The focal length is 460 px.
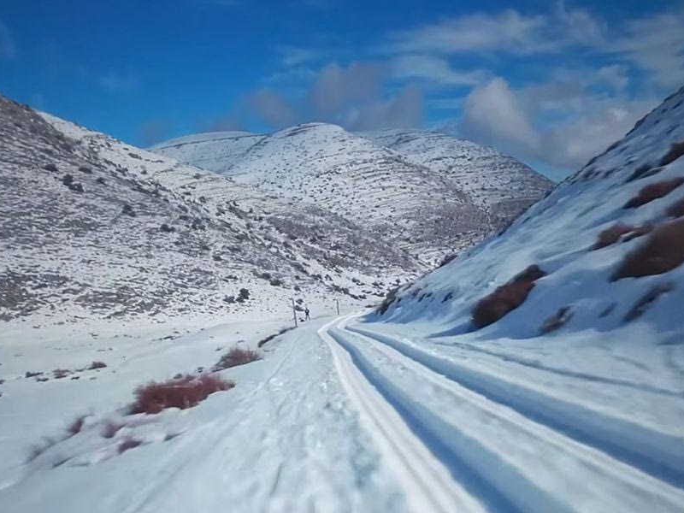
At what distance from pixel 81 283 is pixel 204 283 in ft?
33.1

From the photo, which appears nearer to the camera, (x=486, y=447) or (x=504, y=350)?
(x=486, y=447)

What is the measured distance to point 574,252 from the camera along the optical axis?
1427cm

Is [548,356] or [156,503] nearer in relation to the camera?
[156,503]

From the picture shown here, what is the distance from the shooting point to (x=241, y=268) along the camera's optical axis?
45151 mm

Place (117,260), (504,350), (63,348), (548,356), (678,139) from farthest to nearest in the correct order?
(117,260)
(63,348)
(678,139)
(504,350)
(548,356)

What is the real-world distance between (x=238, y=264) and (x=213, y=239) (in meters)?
4.51

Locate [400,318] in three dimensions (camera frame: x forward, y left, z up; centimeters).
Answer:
(2468, -314, -333)

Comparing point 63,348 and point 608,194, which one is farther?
point 63,348

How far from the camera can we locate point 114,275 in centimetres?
3338

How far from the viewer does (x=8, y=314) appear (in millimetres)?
25451

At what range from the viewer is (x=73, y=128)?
7916 cm

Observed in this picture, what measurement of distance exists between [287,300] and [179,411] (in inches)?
1418

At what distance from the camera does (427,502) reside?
3856mm

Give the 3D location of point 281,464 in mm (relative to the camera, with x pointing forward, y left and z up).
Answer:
(5153, 679, -2345)

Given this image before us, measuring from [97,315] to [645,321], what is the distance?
29548mm

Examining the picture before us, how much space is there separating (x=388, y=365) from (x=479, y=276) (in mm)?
10315

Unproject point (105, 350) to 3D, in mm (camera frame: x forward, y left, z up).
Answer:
(22554, 11727, -4648)

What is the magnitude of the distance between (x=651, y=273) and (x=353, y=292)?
5023 centimetres

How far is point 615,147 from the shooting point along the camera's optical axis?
27.2 m

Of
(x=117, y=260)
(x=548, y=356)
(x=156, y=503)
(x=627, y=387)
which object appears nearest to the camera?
(x=156, y=503)

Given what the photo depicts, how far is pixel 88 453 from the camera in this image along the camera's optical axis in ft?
22.8

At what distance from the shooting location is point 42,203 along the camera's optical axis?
1423 inches
